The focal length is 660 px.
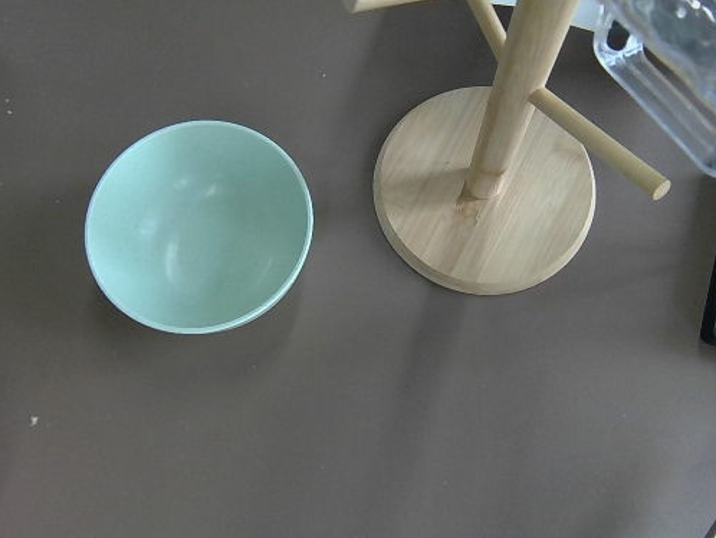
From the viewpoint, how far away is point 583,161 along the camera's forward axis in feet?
1.472

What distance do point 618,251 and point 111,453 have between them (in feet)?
1.153

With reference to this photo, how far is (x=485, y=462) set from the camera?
0.404 m

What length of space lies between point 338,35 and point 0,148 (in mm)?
254

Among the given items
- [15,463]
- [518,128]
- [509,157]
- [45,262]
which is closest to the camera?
[518,128]

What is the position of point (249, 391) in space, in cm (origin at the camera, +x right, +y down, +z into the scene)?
(-6.8, 7.8, 42.0)

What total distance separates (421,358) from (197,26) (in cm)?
29.7

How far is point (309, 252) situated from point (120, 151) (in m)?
0.155

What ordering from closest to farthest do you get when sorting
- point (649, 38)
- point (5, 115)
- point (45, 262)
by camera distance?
point (649, 38)
point (45, 262)
point (5, 115)

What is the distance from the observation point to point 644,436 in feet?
1.330

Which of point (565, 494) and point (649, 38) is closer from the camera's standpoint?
point (649, 38)

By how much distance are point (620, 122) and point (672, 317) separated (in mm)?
143

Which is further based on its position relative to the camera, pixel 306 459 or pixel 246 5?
pixel 246 5

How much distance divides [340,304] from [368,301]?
1.9cm

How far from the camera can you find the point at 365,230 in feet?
1.477

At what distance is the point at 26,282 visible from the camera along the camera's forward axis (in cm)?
44.6

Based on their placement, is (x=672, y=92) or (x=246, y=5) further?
(x=246, y=5)

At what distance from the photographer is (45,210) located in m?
0.461

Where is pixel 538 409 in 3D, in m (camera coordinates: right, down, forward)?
(0.113, 0.088, 0.412)

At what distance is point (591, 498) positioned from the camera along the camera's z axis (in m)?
0.396

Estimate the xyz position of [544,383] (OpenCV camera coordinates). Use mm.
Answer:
(118, 72, 417)

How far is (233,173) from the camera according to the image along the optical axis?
43.2 centimetres

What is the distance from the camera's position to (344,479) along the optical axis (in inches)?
15.86
